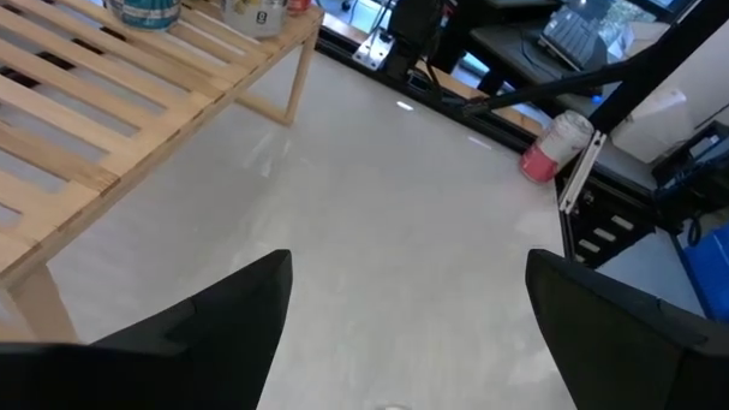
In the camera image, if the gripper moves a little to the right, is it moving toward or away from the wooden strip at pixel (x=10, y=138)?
away from
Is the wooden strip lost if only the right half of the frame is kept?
yes
